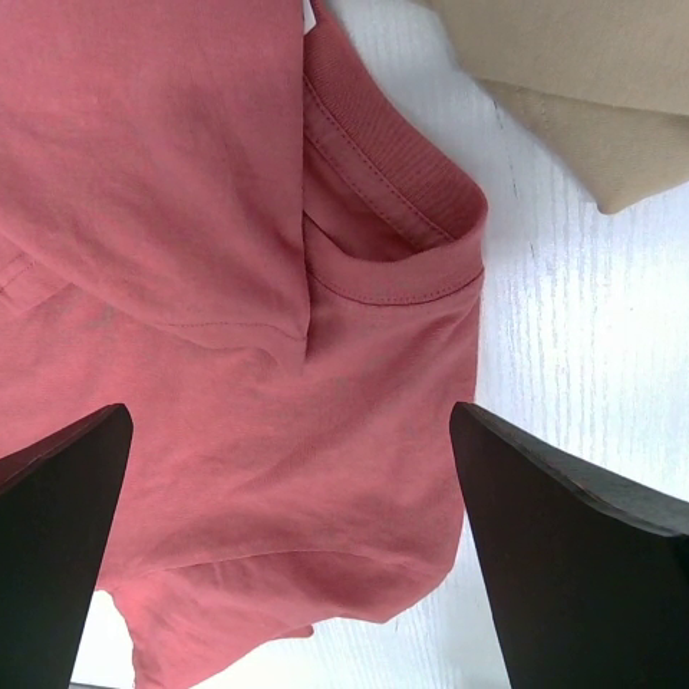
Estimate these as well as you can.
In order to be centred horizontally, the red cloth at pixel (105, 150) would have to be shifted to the right.
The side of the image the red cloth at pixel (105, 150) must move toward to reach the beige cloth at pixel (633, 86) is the right.
